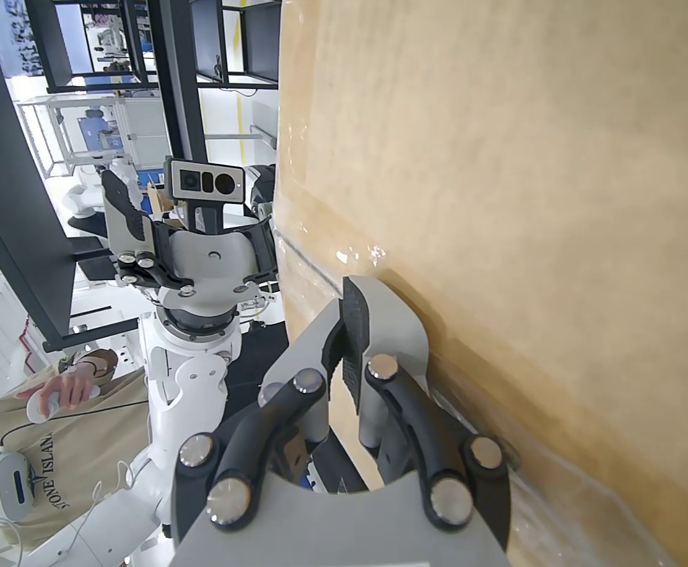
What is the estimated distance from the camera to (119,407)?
76.1 cm

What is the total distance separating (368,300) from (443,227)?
0.03m

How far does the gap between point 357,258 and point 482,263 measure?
2.33 inches

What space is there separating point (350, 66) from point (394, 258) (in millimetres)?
70

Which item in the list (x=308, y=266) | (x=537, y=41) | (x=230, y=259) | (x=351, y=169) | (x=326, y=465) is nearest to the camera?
(x=537, y=41)

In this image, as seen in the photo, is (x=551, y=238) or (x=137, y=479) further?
(x=137, y=479)

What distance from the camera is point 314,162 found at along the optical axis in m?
0.14

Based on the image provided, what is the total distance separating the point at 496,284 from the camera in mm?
84

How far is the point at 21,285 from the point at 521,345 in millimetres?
690

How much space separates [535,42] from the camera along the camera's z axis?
0.06 meters

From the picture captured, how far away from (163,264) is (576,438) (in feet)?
0.71

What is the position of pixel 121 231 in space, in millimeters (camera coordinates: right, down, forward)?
(-120, -27, 161)

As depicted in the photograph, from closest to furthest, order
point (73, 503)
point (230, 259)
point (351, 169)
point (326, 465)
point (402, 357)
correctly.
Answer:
point (402, 357), point (351, 169), point (230, 259), point (73, 503), point (326, 465)

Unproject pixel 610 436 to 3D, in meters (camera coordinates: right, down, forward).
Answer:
(0.067, 0.039, 0.070)

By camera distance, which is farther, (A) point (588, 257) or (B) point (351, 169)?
(B) point (351, 169)

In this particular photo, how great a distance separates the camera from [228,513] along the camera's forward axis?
0.174 feet

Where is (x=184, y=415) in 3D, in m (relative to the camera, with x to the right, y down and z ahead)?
(-0.176, 0.146, 0.335)

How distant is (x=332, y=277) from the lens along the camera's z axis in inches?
6.04

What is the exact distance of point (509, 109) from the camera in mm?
67

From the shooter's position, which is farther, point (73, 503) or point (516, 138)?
point (73, 503)

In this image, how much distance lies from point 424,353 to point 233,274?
16.8 centimetres

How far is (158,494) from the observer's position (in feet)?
1.35

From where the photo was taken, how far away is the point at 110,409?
0.76 meters
